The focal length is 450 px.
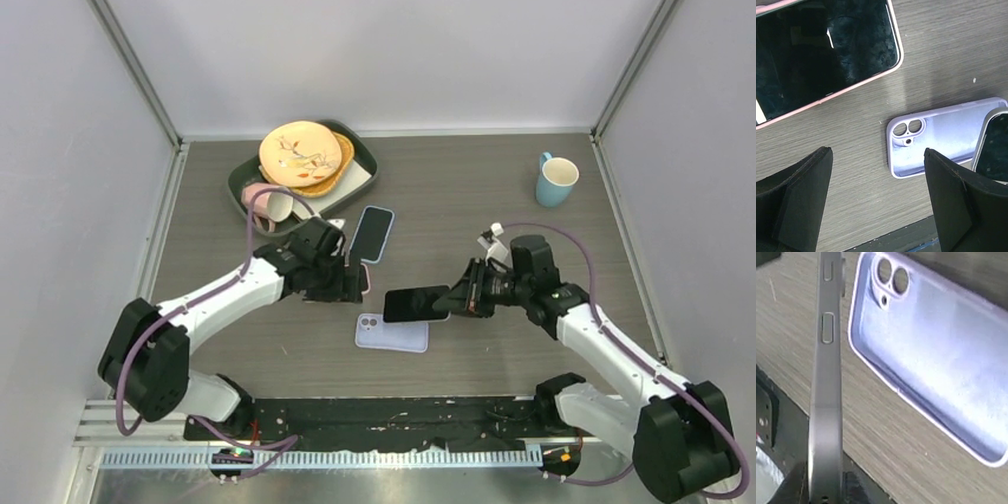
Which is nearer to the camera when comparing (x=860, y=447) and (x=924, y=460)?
(x=924, y=460)

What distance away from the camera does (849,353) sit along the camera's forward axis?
1.163ft

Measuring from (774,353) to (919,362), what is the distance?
8.91 inches

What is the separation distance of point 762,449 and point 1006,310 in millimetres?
392

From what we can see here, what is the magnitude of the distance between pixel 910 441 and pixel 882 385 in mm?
45

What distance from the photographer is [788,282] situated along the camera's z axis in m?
0.413

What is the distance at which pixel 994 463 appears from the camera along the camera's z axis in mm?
239

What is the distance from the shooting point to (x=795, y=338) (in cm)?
42.3

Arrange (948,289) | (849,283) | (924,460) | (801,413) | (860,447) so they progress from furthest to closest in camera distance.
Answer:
(801,413)
(860,447)
(849,283)
(924,460)
(948,289)

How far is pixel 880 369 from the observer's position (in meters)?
0.309

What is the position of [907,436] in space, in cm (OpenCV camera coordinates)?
(1.7, 4.0, 31.3)

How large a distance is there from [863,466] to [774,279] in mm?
199

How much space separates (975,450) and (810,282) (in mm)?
208

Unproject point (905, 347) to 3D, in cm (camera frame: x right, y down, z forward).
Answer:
(1.4, -1.9, 29.3)

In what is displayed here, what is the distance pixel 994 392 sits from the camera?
245 mm

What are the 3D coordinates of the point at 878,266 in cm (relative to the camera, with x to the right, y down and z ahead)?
(-0.3, -7.2, 30.5)

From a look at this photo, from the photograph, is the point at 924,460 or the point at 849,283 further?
the point at 849,283

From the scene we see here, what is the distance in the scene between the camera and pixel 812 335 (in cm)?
39.7

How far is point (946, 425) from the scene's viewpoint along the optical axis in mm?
267

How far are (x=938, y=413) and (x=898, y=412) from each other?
0.045 metres

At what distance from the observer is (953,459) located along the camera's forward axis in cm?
28.2

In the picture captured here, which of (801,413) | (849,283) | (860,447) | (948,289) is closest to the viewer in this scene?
(948,289)
